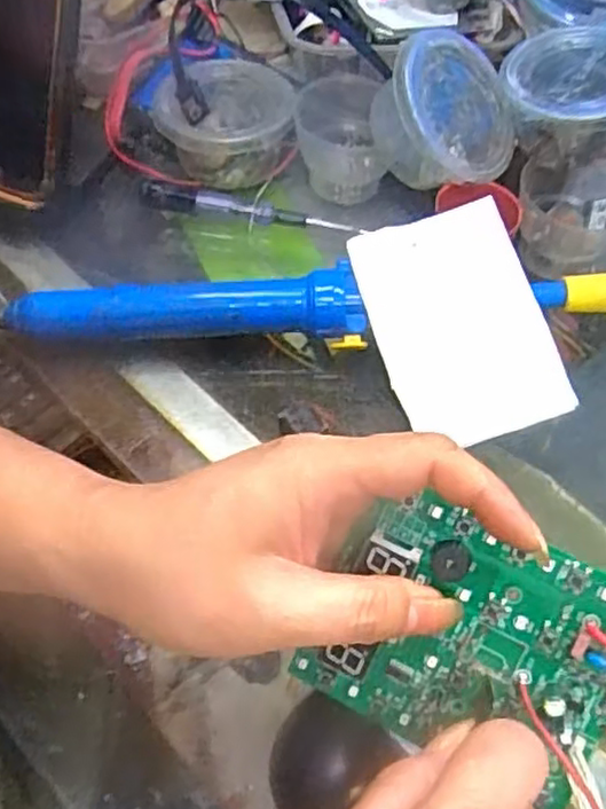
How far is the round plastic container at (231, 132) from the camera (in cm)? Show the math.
Endpoints: (149, 114), (294, 114)
True size: about 8.5 cm
Size in pixels = 294 - 149 = 145 px
Focal length: about 750 px
Distance from the camera = focal length * true size / size in pixels = 750 * 8.5 / 145 = 44.0 cm
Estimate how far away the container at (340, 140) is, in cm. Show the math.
Endpoints: (341, 73), (341, 205)
True size: about 7.7 cm
Size in pixels = 205 - 73 = 132 px
Distance from the camera = focal length * true size / size in pixels = 750 * 7.7 / 132 = 43.8 cm
